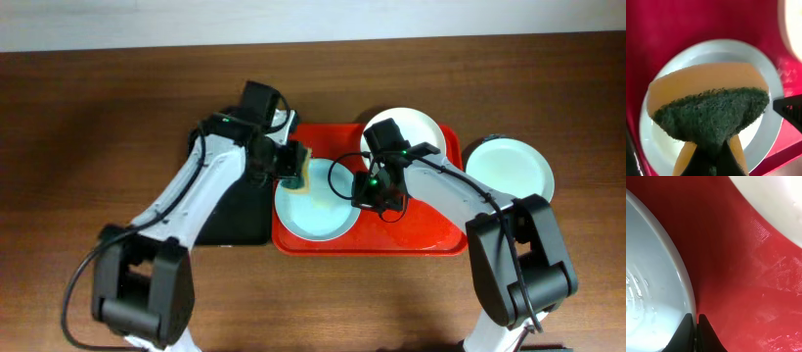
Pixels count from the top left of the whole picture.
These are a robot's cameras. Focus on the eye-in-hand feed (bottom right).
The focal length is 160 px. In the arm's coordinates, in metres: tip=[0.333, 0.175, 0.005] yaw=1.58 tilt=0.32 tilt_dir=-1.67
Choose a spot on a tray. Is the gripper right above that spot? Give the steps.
Tray: at (736, 264)
Spot straight below the gripper: (700, 309)
Offset right in the picture ≈ 0.019 m
Offset up in the picture ≈ 0.036 m
Picture right, in the arm's axes = (cos(yaw), sin(yaw)) = (cos(1.58), sin(1.58)) = (-0.009, 1.000)
Picture up, in the arm's axes = (-sin(yaw), cos(yaw)) = (-1.000, -0.009)
Move = offset right × picture right + offset up × picture up = 0.019 × (-0.009, 1.000) + 0.036 × (-1.000, -0.009) = (-0.036, 0.019) m
Target = tip + move = (0.333, 0.175) + (-0.036, 0.019) = (0.297, 0.194) m
Length of the move = √((-0.036)² + 0.019²) = 0.041 m
Lined up (within 0.02 m)? 0.041 ≥ 0.02, so no
